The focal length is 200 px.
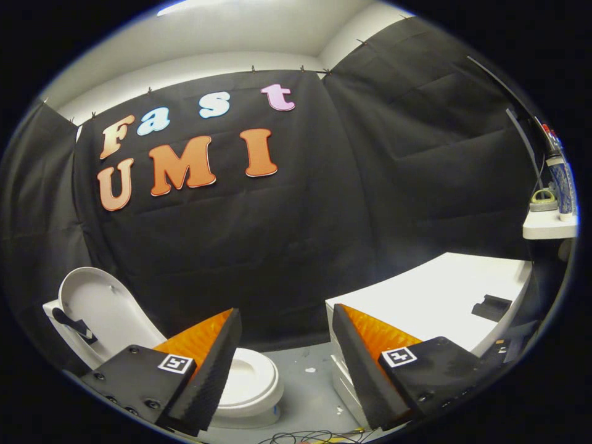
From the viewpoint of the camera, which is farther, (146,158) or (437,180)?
(146,158)

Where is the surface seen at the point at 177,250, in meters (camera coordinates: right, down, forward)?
(-0.716, 0.197, 1.037)

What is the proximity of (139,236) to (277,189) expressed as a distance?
3.187 feet

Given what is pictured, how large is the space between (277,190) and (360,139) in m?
0.687

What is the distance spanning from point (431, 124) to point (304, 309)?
1475 millimetres

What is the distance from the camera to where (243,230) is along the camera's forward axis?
1.126 m

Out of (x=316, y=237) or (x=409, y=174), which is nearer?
(x=409, y=174)

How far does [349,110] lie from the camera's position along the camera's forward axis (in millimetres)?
1160

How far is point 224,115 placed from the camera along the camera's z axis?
42.66 inches

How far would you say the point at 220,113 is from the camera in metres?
1.077

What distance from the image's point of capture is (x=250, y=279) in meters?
1.135

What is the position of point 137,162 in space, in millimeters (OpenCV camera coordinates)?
(-1039, -466, 935)

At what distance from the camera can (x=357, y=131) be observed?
3.856 ft

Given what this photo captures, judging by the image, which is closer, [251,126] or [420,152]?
[420,152]

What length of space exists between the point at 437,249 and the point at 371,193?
585 mm

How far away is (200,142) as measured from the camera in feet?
3.440

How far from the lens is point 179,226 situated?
1.037 m

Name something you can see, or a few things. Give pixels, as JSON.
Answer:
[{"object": "grey floor", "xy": [306, 376]}, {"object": "white shelf", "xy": [549, 225]}, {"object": "white toilet", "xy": [253, 385]}]
